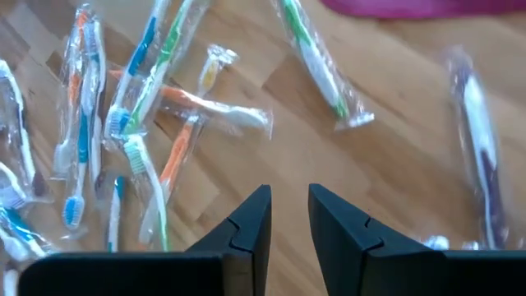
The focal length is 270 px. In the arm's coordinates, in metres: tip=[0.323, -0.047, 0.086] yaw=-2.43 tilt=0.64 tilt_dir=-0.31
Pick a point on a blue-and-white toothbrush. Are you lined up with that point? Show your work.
Blue-and-white toothbrush: at (117, 196)
Where the gripper would land if lowered vertically: (329, 193)
Gap right in the image ~ -0.189 m
Gap up in the image ~ -0.003 m
Image right, in the arm's axes = (cos(yaw), sin(yaw)) = (cos(-2.43), sin(-2.43)) = (-0.757, -0.653)
Image up, in the arm's axes = (-sin(yaw), cos(yaw)) = (0.653, -0.757)
Move = gap right * image right + gap up * image up = -0.189 * (-0.757, -0.653) + (-0.003) * (0.653, -0.757) = (0.141, 0.126) m
New position = tip + move = (0.323, -0.047) + (0.141, 0.126) = (0.464, 0.079) m
Distance to move = sqrt(0.141**2 + 0.126**2) = 0.189 m
Lined up (within 0.02 m)? 0.189 >= 0.02, so no
